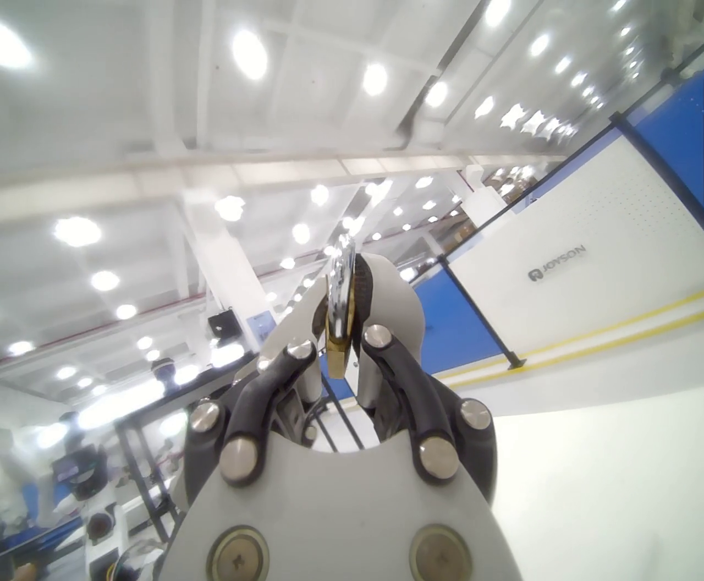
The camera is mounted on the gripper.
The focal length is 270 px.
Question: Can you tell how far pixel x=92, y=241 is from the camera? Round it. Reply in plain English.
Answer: Roughly 3.6 m.

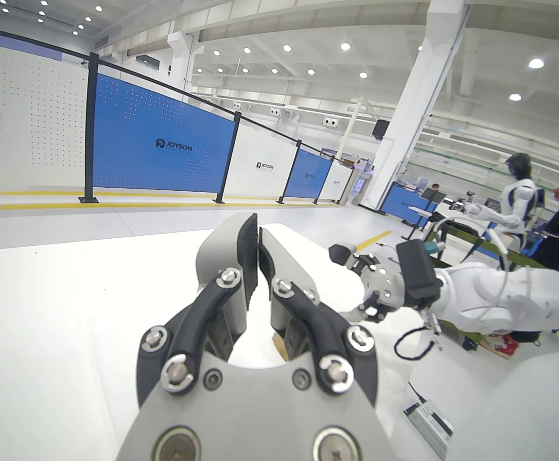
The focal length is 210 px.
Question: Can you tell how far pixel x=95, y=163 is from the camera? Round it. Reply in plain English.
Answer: Roughly 1.7 m.

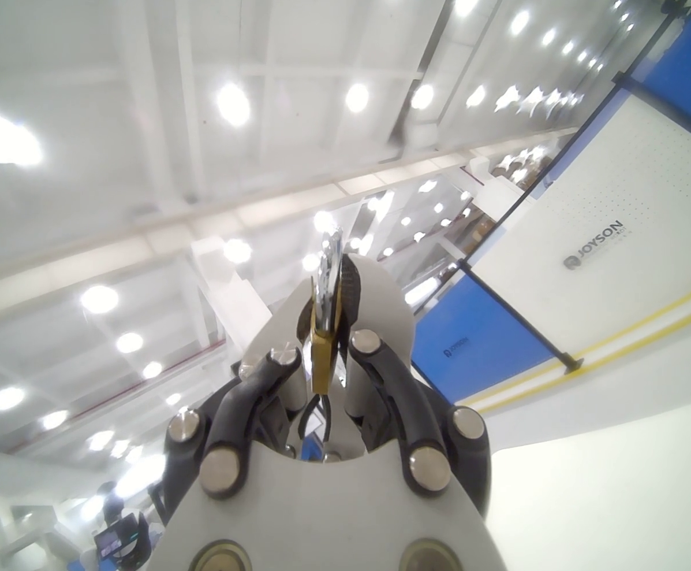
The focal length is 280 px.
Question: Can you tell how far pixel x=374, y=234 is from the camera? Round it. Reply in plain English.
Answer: Roughly 6.4 m.

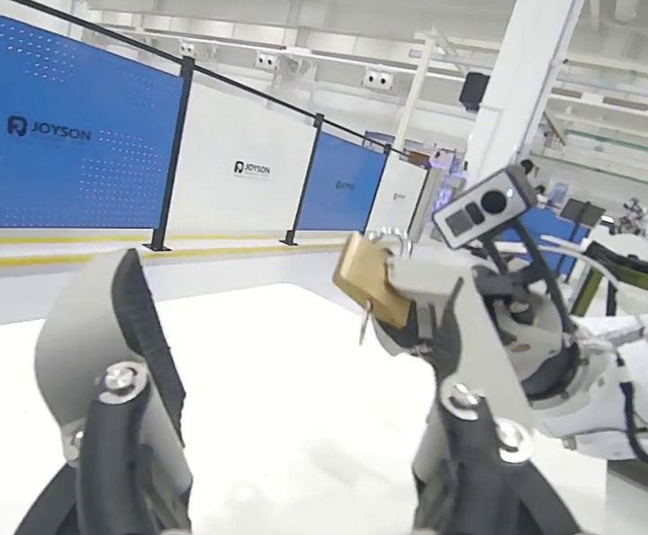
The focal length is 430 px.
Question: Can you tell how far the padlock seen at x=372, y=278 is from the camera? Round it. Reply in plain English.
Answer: Roughly 0.2 m.

